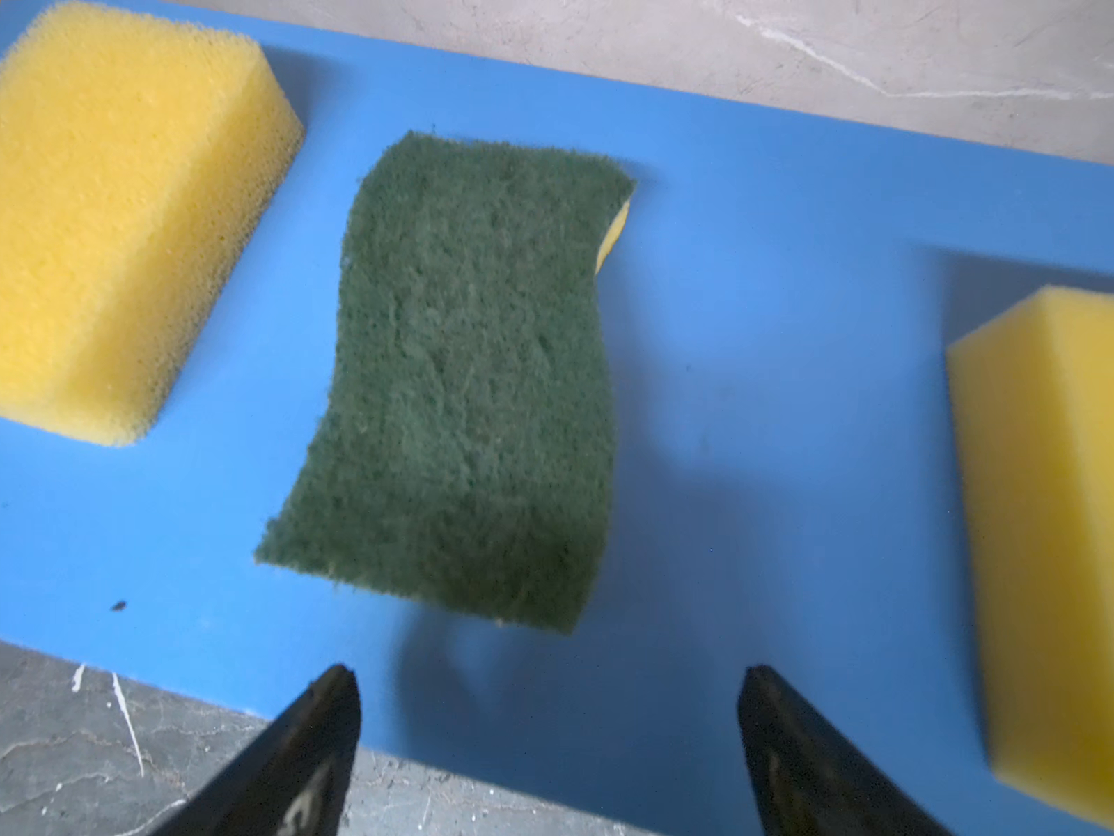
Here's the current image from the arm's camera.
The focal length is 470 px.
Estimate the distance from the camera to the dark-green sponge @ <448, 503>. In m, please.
That's 0.100 m.
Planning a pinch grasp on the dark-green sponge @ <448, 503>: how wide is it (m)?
Around 0.065 m across.
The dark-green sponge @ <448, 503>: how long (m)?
0.109 m.
